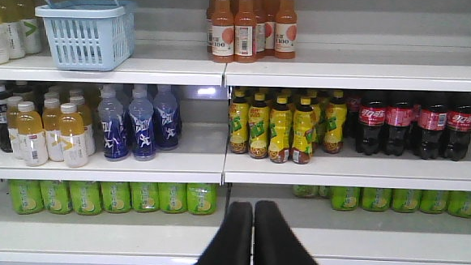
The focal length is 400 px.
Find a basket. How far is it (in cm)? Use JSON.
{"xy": [86, 26], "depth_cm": 97.7}
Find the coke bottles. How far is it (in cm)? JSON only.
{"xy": [416, 123], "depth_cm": 127.9}
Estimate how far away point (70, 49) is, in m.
1.006
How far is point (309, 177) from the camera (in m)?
1.175
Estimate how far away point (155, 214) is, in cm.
141.4
